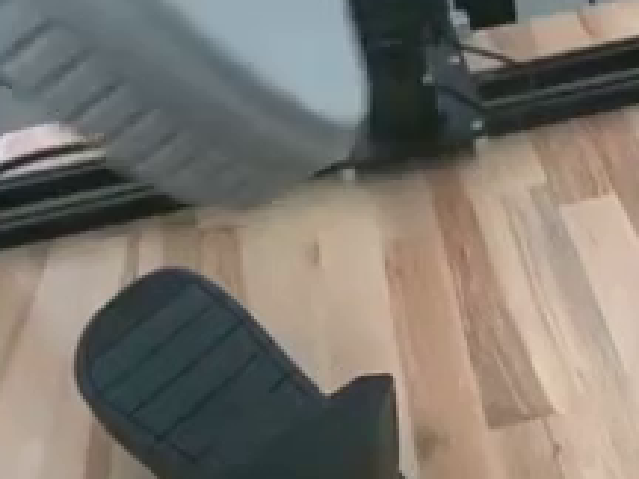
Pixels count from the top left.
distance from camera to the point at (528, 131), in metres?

Somewhere near 0.76 m.

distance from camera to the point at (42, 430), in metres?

Somewhere near 0.65 m.

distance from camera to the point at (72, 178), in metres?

Somewhere near 0.83 m.

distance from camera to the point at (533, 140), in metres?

Somewhere near 0.75 m.

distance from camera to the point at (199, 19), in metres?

Somewhere near 0.16 m.

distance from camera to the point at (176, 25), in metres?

Somewhere near 0.16 m.

